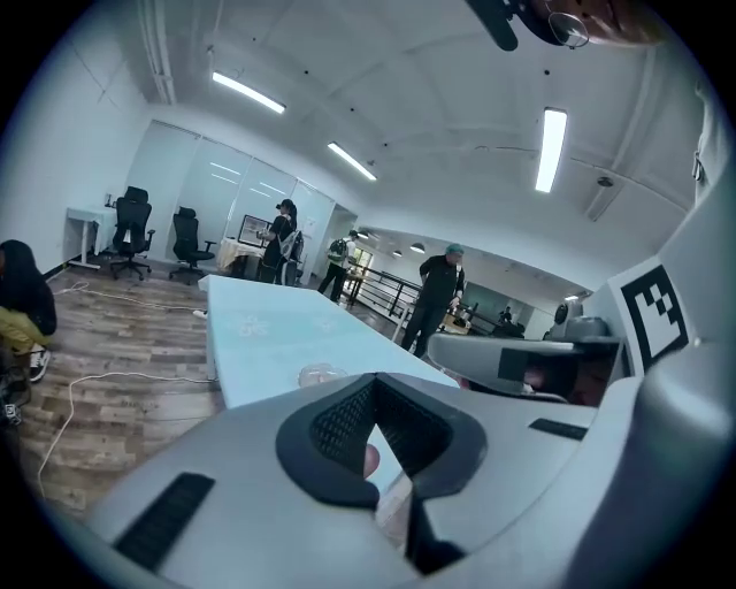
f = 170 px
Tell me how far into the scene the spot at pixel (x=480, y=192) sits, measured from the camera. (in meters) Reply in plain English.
The picture puts the spot at pixel (x=480, y=192) at a depth of 2.90 m.
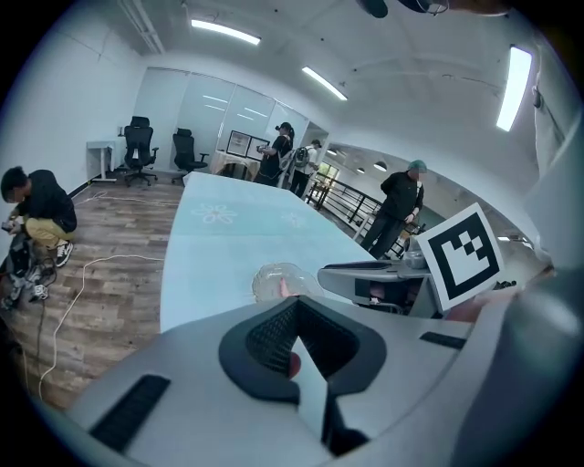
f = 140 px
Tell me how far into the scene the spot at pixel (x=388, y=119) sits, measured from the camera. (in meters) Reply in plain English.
The picture puts the spot at pixel (x=388, y=119) at a depth of 2.48 m.
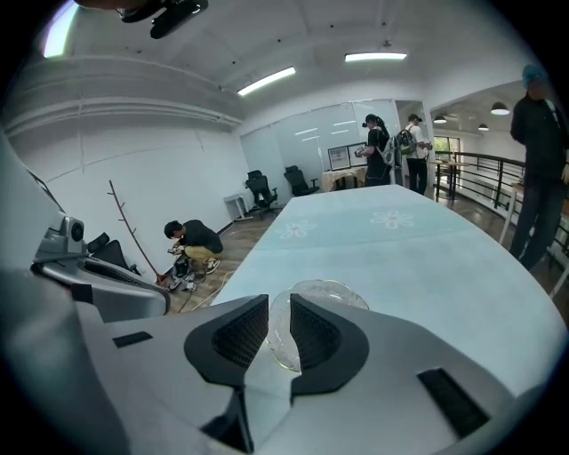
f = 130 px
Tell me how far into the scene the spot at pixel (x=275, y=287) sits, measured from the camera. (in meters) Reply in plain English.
The picture puts the spot at pixel (x=275, y=287) at a depth of 0.29 m.
